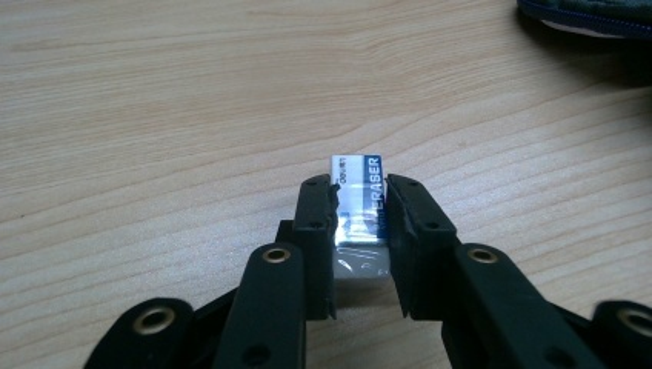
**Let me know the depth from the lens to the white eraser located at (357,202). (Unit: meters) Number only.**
0.093

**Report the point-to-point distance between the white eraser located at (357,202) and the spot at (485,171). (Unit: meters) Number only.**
0.064

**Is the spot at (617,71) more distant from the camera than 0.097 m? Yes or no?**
yes

